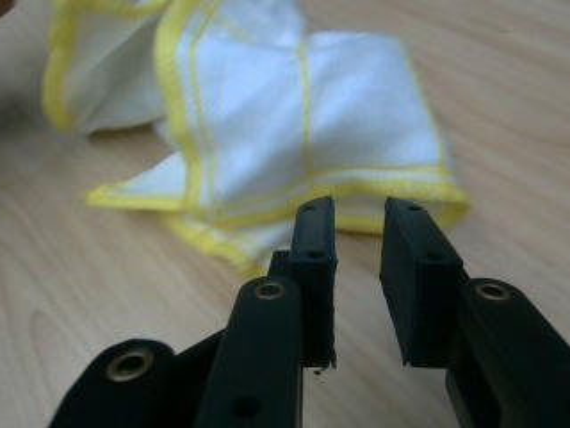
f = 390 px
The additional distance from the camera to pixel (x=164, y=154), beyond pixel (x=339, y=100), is 3 inches.
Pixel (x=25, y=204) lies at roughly 8 inches from the camera.
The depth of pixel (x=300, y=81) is 6 inches.
